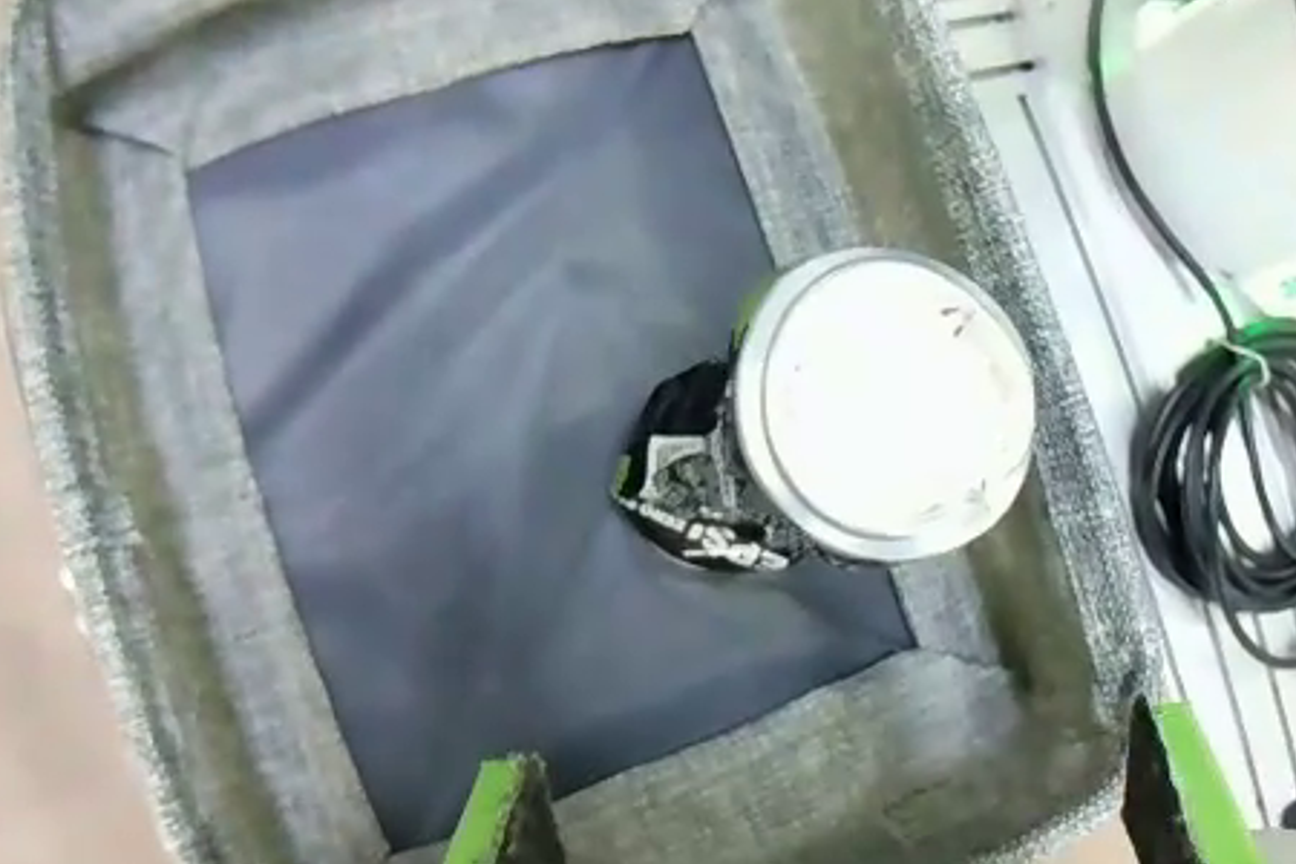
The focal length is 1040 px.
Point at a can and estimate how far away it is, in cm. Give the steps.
Location: (862, 424)
Opposite edges: (825, 257), (825, 557)
Size in pixels = 557 - 257 = 300 px
Physical size ~ 5.1 cm
Depth = focal length * physical size / size in pixels = 1040 * 5.1 / 300 = 17.7 cm
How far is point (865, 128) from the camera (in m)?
0.28
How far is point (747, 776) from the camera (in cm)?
28.3
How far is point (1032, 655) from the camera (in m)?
0.29
